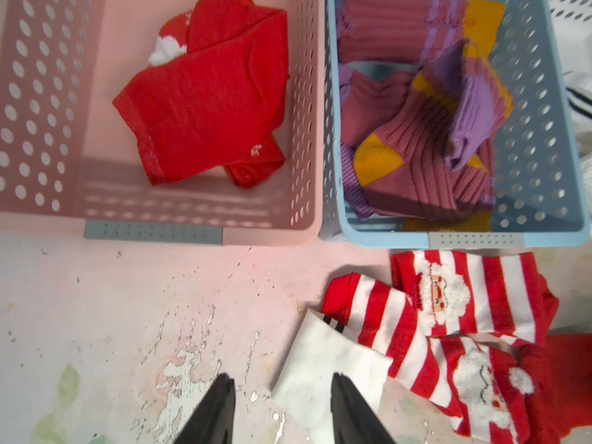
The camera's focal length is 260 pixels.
Operator: Which direction, left or right, would a camera pan that heads away from the blue basket at (542,216)?
Robot: Left.
Operator: Suppose another picture is butted against this photo's left edge. Is the blue basket at (542,216) nearer that shared border than the opposite edge?
Robot: No.
